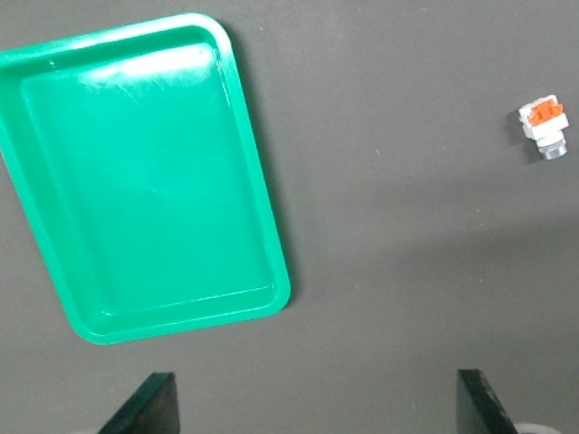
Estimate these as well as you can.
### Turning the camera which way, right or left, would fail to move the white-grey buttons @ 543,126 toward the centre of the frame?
Left

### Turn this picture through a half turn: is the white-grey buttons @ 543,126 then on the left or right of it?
Left

